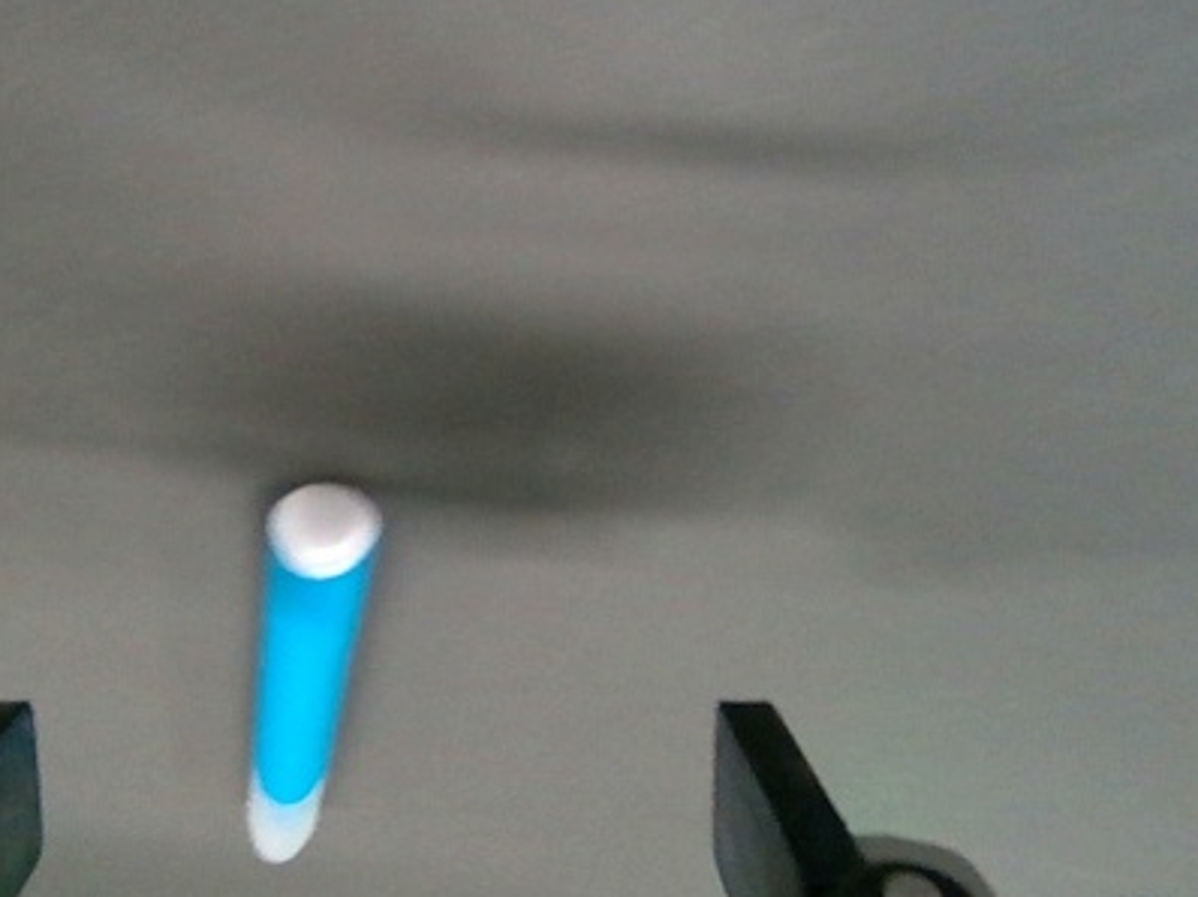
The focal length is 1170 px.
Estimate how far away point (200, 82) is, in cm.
12.2
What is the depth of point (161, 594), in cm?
20.0
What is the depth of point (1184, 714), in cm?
20.5
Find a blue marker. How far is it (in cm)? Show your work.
Position in the image: (308, 663)
Edges: (258, 669), (351, 676)
Size in the image = √((351 − 258)² + (676 − 669)²) = 93 px
Physical size ≈ 1.6 cm
Depth = focal length × physical size ÷ size in the image = 1170 × 1.6 ÷ 93 = 20.1 cm
